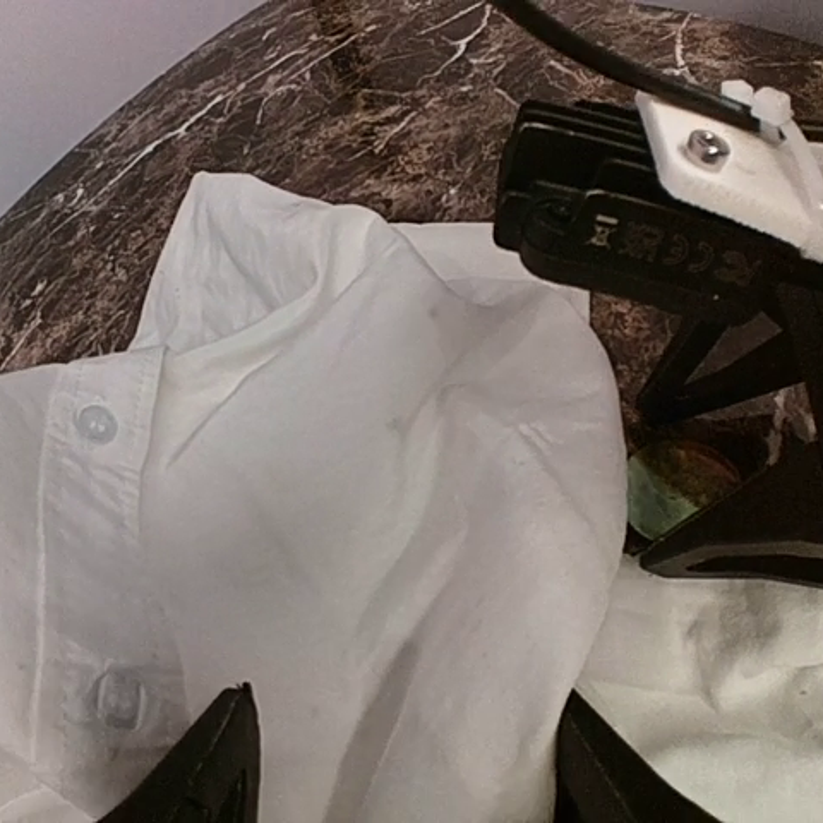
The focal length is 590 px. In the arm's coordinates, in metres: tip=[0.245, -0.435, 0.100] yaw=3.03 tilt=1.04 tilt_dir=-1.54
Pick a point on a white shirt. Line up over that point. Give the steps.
White shirt: pixel (335, 492)
Spot straight below the gripper: (449, 739)
Error right in the image ≈ -0.019 m
Error up in the image ≈ 0.061 m
Image right, in the arm's axes = (cos(yaw), sin(yaw)) = (cos(3.03), sin(3.03)) = (-0.994, 0.111)
Image up, in the arm's axes = (-sin(yaw), cos(yaw)) = (-0.111, -0.994)
Move = error right × image right + error up × image up = -0.019 × (-0.994, 0.111) + 0.061 × (-0.111, -0.994) = (0.012, -0.063) m
Target = tip + move = (0.245, -0.435) + (0.012, -0.063) = (0.257, -0.498) m
Distance to move = √(0.012² + (-0.063)²) = 0.064 m
Lined up before moving (within 0.02 m)? 0.064 ≥ 0.02, so no
